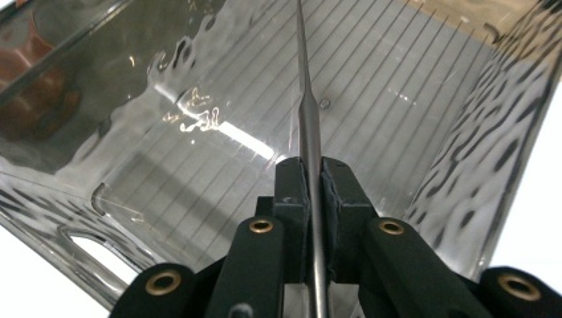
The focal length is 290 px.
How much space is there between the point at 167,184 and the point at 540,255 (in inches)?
8.07

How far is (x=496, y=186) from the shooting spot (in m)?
0.102

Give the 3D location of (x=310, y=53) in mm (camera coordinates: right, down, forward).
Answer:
(20, -71, 194)

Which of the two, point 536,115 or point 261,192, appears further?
point 261,192

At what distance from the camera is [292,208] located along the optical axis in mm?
76

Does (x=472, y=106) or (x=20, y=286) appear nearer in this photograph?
(x=20, y=286)

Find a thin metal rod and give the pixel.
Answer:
[306, 106]

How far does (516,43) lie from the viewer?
0.550 ft

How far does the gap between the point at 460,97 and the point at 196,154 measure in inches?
6.79

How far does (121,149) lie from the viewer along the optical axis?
0.164 meters

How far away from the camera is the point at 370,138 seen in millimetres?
177

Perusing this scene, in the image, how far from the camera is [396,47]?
199mm

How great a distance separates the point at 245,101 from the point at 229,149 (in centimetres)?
3.3

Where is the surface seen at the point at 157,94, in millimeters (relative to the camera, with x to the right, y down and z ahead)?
(-68, -35, 158)

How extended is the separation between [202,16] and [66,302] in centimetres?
16.1

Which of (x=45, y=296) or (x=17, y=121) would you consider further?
(x=45, y=296)

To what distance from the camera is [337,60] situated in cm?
19.3

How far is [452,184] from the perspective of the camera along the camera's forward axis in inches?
5.25
